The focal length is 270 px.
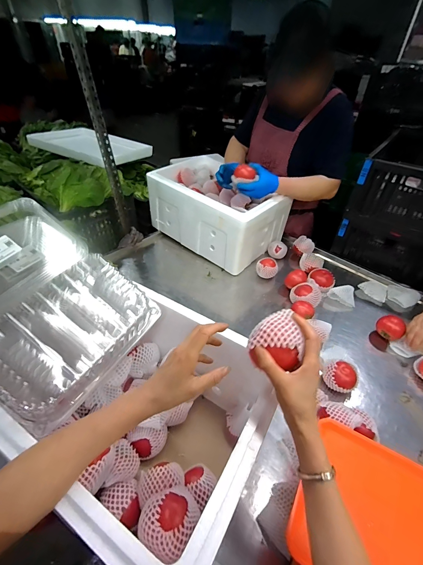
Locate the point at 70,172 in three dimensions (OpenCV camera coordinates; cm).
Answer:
(-54.4, -42.5, 105.0)

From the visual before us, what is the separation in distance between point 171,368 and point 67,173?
1005 mm

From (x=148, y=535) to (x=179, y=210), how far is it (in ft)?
3.099

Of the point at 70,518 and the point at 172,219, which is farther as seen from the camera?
the point at 172,219

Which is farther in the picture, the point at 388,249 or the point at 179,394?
the point at 388,249

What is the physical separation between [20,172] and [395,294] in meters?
1.588

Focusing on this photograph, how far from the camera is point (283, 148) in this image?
3.340ft

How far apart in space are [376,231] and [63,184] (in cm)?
118.1

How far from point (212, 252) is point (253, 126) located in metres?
0.558

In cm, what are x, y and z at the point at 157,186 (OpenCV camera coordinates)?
(-21.7, -38.6, 110.0)

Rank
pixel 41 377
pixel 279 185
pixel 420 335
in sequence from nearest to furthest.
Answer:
pixel 41 377 < pixel 420 335 < pixel 279 185

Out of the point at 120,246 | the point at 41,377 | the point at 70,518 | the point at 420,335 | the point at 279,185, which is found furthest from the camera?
the point at 120,246

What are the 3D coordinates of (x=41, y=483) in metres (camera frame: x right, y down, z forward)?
(-0.172, 0.203, 0.277)

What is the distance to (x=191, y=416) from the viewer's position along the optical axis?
62.6cm

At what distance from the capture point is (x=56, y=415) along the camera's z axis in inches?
15.44

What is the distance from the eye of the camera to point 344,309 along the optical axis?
928 millimetres

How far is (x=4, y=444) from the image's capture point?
0.341 meters

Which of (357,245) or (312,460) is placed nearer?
(312,460)

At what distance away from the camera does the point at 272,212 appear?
983 mm

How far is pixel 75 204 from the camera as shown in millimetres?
1008

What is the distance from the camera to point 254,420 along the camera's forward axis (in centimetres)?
39.8

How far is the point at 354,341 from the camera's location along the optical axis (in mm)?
840

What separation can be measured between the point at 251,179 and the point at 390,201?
1.567 feet
